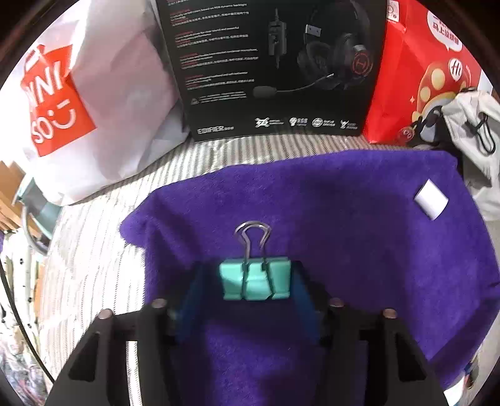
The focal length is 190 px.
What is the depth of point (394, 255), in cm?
11.8
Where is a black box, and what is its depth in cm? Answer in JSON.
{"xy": [257, 66], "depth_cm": 13.5}
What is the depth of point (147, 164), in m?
0.182
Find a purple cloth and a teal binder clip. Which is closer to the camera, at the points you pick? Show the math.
Purple cloth: at (344, 213), depth ≈ 14.0 cm
Teal binder clip: at (249, 278), depth ≈ 10.8 cm
Compare the depths: 10.8 < 14.0
Closer: teal binder clip
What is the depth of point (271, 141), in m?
0.201
